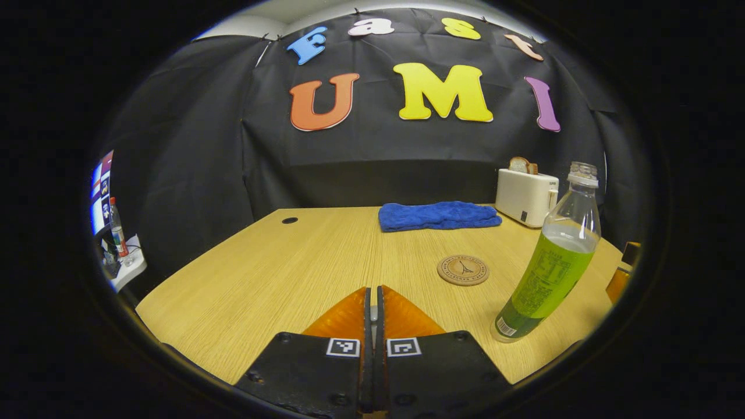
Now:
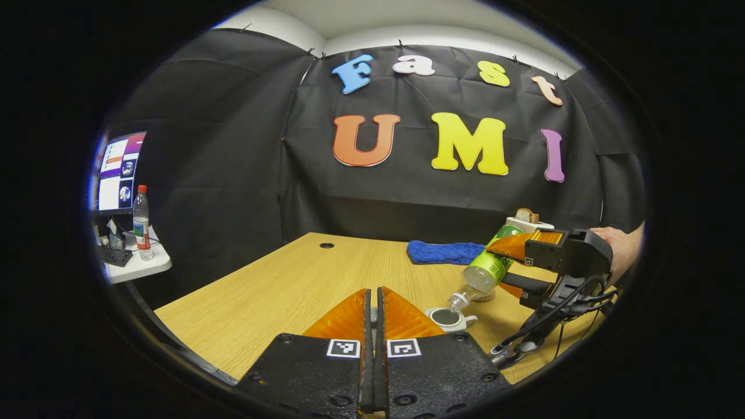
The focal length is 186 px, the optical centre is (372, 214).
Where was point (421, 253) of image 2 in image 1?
[393, 217]
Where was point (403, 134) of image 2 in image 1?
[364, 89]
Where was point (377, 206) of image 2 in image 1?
[343, 170]
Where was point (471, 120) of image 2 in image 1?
[440, 67]
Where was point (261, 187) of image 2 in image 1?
[226, 172]
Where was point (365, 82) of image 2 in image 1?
[320, 50]
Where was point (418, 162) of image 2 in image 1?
[383, 115]
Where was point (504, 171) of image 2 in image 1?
[488, 117]
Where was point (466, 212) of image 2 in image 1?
[448, 166]
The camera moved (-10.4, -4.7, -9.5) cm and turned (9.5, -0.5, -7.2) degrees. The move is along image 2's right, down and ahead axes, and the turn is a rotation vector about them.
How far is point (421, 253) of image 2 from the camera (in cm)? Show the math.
Match in image 1: (393, 217)
Lens distortion: too large to triangulate
Estimated depth ≈ 58.0 cm
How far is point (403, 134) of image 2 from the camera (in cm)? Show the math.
Match in image 1: (364, 89)
Lens distortion: too large to triangulate
Estimated depth ≈ 76.3 cm
